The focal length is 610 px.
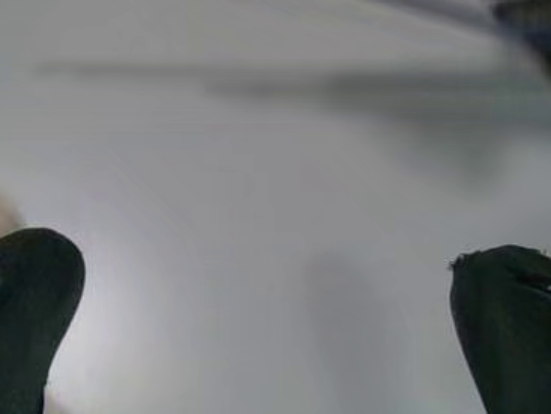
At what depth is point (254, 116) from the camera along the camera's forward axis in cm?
29.4

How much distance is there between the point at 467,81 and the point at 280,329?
0.493 feet

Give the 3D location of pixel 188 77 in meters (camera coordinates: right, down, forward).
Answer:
(-0.046, -0.068, 0.322)

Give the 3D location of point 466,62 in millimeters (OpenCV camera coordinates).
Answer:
(88, -68, 298)

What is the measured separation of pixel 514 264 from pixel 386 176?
173 mm

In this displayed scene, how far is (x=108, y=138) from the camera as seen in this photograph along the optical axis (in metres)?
0.301

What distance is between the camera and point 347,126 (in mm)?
281

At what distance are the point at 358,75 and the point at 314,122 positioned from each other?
0.036 m

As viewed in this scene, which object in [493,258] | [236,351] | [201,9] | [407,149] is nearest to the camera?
[493,258]

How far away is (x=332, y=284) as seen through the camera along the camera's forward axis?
0.751 ft

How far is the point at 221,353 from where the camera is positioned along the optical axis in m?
0.216

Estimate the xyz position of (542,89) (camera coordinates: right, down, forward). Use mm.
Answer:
(116, -52, 282)

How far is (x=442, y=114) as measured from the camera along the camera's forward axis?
278mm

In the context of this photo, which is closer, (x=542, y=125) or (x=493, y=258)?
(x=493, y=258)

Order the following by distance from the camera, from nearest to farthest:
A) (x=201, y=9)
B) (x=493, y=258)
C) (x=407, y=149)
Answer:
(x=493, y=258), (x=407, y=149), (x=201, y=9)

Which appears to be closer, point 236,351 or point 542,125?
point 236,351

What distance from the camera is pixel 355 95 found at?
293mm

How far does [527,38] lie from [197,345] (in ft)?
0.701

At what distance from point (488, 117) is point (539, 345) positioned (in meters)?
0.210

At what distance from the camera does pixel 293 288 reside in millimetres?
230

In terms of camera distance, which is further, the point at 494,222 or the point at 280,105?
the point at 280,105

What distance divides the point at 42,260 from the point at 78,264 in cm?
1.3

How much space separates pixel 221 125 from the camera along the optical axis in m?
0.294
